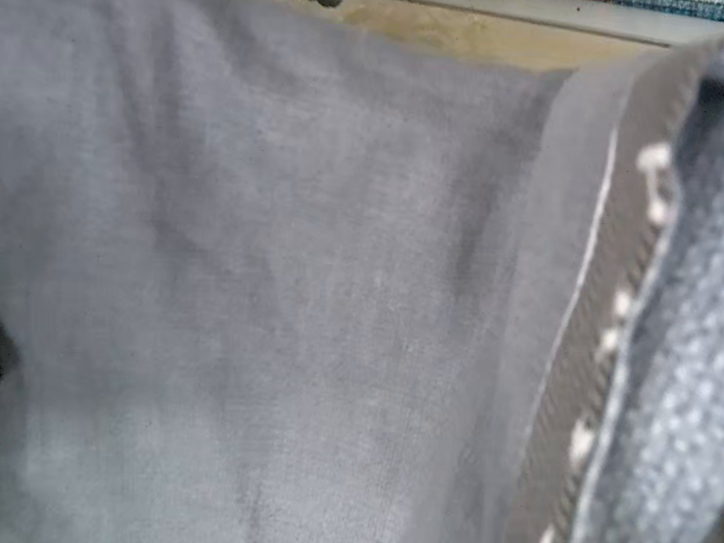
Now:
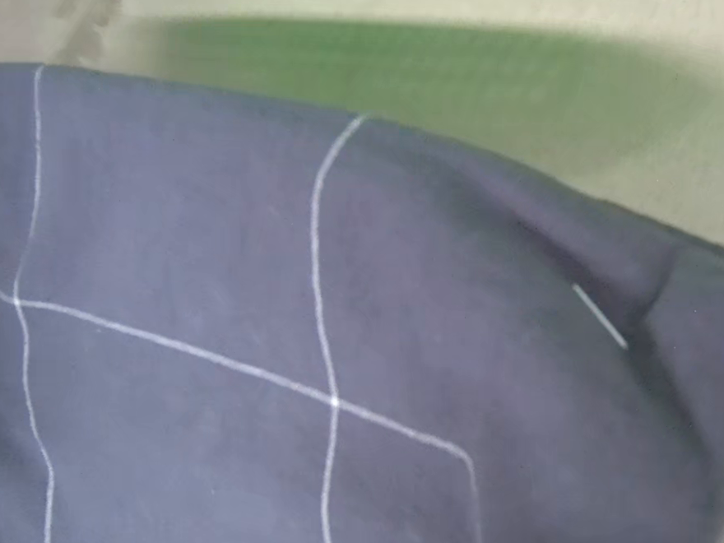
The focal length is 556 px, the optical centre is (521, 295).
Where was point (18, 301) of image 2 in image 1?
out of view
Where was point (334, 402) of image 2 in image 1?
out of view
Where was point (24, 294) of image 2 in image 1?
out of view
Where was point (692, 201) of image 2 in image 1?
out of view
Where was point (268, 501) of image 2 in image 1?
out of view
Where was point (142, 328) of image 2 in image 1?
out of view
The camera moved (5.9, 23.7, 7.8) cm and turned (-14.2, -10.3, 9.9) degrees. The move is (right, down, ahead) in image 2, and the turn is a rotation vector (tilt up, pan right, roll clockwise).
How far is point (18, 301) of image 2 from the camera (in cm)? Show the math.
Same point in image 1: out of view, so can't triangulate
Depth by eye: about 14.9 cm
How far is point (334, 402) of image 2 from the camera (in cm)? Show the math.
Same point in image 1: out of view, so can't triangulate
Depth by eye: about 12.1 cm
